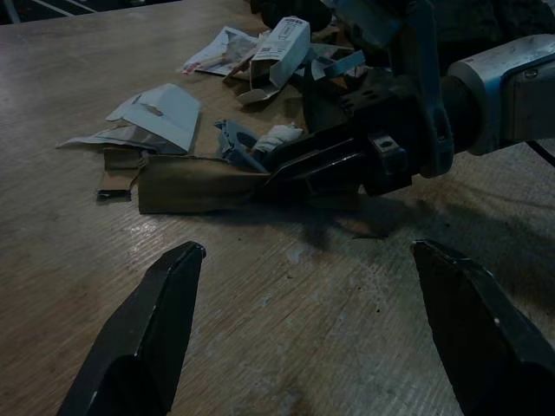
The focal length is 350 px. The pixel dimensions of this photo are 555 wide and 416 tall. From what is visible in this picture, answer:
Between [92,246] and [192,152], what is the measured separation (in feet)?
0.355

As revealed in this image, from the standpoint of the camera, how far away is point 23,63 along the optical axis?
35.7cm

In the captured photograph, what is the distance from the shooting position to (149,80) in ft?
1.170

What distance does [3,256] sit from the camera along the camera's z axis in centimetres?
17.8

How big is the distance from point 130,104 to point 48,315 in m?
0.163

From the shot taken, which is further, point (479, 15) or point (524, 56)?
point (479, 15)

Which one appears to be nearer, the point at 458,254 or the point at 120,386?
the point at 120,386

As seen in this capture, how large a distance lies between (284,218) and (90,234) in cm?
11.0

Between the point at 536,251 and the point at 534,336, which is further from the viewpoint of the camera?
the point at 536,251

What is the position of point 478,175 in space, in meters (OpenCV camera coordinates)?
(0.150, -0.024, 0.276)

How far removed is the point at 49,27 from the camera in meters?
0.447

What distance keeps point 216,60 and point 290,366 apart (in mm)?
339

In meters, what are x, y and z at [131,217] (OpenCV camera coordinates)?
(-0.089, 0.006, 0.209)

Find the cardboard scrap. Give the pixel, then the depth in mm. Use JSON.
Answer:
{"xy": [186, 183], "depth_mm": 222}

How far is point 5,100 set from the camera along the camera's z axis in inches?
11.70

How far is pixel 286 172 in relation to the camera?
21.6 cm

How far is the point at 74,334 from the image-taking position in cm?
15.1

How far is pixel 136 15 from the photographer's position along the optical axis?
0.521 meters
